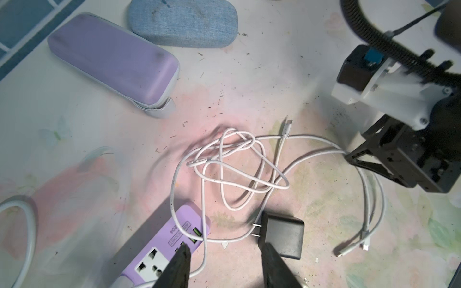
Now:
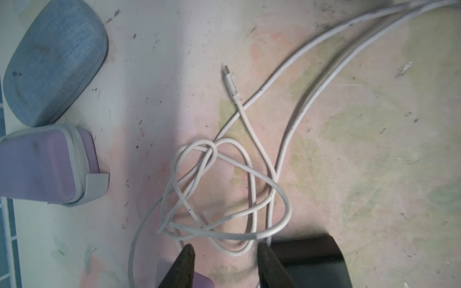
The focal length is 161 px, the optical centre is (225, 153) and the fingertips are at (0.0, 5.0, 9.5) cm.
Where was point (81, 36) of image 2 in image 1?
[228, 30]
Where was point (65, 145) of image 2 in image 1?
[175, 71]
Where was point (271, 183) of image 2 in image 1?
[281, 174]
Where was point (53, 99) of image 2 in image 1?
[177, 37]
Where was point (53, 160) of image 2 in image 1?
[164, 73]
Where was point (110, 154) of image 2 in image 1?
[183, 97]
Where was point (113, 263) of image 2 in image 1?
[122, 173]
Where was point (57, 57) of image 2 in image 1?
[205, 25]
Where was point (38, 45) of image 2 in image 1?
[198, 8]
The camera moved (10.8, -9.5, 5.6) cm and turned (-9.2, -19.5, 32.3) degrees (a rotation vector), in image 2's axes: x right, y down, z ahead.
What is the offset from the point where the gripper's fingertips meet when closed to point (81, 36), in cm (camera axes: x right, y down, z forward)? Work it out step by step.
Same point in image 1: (228, 30)
Lens distortion: small
Without the rotation = (228, 30) rotated by (9.2, 19.5, -32.3) degrees = (201, -9)
Shift in x = 201 - 81 = 120 px
Pixels from centre = 201 - 225 = -24 px
Depth = (focal length * move right - pixels from centre * move ahead) / shift = (161 * 10.8 - (-24) * 5.6) / 120 = (1738.8 - (-134.4)) / 120 = 1873.2 / 120 = 15.6 cm
Right of the camera: about -13.8 cm
Down from the camera: about -10.7 cm
From the fingertips = (right, down, depth) - fingertips = (-13.8, -10.7, 15.6) - (0.0, 5.0, 9.5) = (-13.8, -15.7, 6.1) cm
Between the fingers? no
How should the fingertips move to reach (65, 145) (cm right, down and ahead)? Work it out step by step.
Same point in image 1: (175, 71)
Lens distortion: small
Without the rotation = (175, 71) rotated by (9.2, 19.5, -32.3) degrees = (185, 72)
Shift in x = 185 - 65 = 120 px
Pixels from centre = 185 - 225 = -40 px
Depth = (focal length * move right - pixels from centre * move ahead) / shift = (161 * 10.8 - (-40) * 5.6) / 120 = (1738.8 - (-224)) / 120 = 1962.8 / 120 = 16.4 cm
Right of the camera = (x - centre x) * depth / focal length = (65 - 225) * 16.4 / 161 = -16.3 cm
Down from the camera = (y - centre y) * depth / focal length = (145 - 153) * 16.4 / 161 = -0.8 cm
From the fingertips = (right, down, depth) - fingertips = (-16.3, -0.8, 16.4) - (0.0, 5.0, 9.5) = (-16.3, -5.8, 6.9) cm
Between the fingers? no
